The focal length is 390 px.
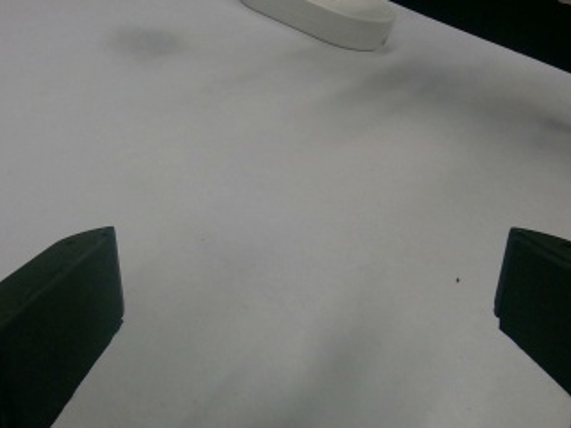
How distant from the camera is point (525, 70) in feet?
1.490

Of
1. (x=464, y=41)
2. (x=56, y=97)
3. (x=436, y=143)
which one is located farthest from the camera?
(x=464, y=41)

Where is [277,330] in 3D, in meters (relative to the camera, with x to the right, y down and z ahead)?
(-0.003, 0.048, 0.158)

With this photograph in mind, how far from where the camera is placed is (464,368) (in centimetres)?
16.5

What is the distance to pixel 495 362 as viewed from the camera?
0.558 feet

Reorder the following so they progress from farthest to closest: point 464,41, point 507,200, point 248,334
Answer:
point 464,41
point 507,200
point 248,334

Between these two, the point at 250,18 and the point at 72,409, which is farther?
the point at 250,18

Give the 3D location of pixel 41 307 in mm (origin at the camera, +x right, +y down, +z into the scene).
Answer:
(-41, 16, 63)

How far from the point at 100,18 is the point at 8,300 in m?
0.342

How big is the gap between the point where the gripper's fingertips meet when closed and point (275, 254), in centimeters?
7.4

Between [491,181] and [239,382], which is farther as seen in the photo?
[491,181]

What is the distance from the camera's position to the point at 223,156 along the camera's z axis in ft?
0.752

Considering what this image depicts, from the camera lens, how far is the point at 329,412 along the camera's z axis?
0.457 ft

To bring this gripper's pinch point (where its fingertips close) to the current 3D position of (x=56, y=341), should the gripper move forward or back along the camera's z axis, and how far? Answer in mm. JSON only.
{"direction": "back", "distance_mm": 48}

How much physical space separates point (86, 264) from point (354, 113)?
261 millimetres

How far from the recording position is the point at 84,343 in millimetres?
74

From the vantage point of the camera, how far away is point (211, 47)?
0.330m

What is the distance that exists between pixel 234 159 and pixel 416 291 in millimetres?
124

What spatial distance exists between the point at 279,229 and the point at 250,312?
2.03 inches

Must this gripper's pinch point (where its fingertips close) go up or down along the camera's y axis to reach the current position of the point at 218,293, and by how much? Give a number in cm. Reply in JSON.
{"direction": "down", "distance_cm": 2.6}

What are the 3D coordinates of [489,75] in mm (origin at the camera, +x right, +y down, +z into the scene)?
(218, -148, 418)

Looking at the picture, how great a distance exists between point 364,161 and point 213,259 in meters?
0.132

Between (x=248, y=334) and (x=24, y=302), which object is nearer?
(x=24, y=302)

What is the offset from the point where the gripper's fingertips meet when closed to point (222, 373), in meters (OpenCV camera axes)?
(-0.029, 0.051, 0.027)

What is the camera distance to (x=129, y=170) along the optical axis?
0.204 m

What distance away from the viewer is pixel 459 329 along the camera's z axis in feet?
0.587

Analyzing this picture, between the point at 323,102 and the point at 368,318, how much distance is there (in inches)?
7.36
